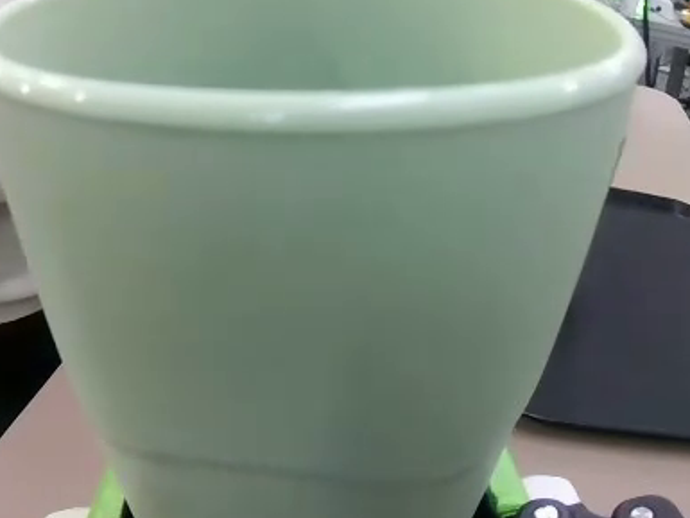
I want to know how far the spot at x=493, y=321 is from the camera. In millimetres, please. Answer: Somewhere near 64 mm.
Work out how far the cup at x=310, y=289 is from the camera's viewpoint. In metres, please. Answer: 0.055 m or so.
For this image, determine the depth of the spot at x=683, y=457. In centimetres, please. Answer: Roughly 40.0 cm.
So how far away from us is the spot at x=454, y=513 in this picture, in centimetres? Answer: 8.9 cm.
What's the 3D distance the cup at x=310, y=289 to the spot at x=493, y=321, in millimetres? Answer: I get 20 mm.
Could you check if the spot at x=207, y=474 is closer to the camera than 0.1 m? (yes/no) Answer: yes
